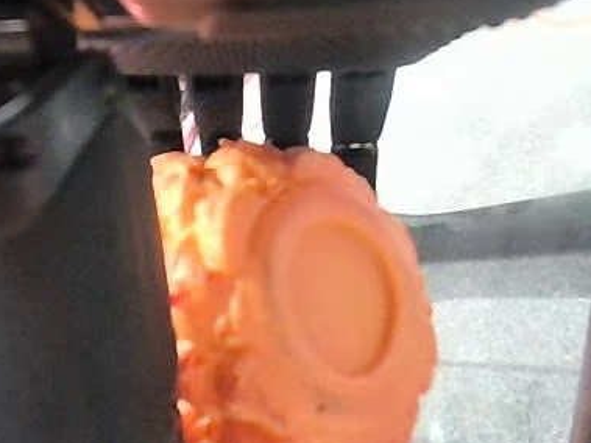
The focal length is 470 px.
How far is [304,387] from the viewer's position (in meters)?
0.103

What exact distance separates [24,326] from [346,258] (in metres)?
0.075

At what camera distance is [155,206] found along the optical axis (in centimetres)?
7.1

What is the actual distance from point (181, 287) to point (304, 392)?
1.36 inches

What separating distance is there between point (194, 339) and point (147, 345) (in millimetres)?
25

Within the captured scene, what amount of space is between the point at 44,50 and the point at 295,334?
7.5cm

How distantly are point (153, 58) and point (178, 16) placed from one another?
23 millimetres

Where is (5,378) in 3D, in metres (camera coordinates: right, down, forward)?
(-0.038, 0.021, 0.058)

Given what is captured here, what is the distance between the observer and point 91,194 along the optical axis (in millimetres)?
59

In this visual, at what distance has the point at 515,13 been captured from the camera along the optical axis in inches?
2.61

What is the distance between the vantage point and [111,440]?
0.227ft

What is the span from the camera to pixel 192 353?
97 millimetres

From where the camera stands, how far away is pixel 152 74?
92mm

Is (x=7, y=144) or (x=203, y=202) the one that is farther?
(x=203, y=202)

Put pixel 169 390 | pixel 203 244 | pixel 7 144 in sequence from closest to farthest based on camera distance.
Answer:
pixel 7 144
pixel 169 390
pixel 203 244

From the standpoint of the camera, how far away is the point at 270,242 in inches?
4.12

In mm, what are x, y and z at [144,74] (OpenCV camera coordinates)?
(-31, -31, 92)

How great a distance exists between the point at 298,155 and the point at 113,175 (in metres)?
0.062

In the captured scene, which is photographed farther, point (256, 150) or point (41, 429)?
point (256, 150)

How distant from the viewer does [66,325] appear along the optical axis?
0.199 ft

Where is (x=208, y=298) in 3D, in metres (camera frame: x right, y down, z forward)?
(-0.019, 0.016, 0.099)

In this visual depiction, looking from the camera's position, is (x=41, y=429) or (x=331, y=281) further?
(x=331, y=281)

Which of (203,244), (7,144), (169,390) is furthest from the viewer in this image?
(203,244)
